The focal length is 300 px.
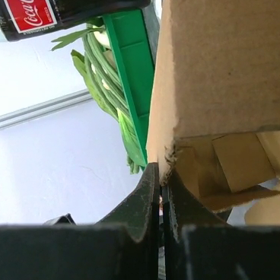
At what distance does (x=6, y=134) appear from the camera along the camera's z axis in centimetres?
90.9

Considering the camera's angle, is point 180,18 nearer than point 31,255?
No

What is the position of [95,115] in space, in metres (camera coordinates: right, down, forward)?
(-0.135, -0.074, 0.929)

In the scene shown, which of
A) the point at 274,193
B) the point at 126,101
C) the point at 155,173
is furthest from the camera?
the point at 126,101

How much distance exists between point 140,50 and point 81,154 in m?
0.48

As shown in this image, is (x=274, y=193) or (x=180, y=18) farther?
(x=274, y=193)

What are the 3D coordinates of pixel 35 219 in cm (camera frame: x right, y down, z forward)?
(-27.8, 21.3, 82.3)

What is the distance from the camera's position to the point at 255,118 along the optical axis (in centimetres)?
7.6

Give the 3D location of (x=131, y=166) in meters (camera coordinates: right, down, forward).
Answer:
(-0.017, 0.060, 0.687)

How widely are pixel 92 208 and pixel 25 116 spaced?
1.120ft

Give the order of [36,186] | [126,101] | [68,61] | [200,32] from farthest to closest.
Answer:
[36,186] → [68,61] → [126,101] → [200,32]

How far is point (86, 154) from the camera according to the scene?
2.906ft

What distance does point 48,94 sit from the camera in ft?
2.97

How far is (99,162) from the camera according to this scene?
0.88 m

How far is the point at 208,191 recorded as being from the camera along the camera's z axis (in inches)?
8.84

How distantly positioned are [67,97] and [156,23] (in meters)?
0.58

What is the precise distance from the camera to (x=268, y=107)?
76mm

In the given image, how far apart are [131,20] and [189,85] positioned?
404 millimetres

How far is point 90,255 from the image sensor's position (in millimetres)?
33

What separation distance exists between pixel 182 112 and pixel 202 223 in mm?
30

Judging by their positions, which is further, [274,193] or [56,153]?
[56,153]

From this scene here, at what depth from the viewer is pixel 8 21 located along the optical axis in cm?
33.8
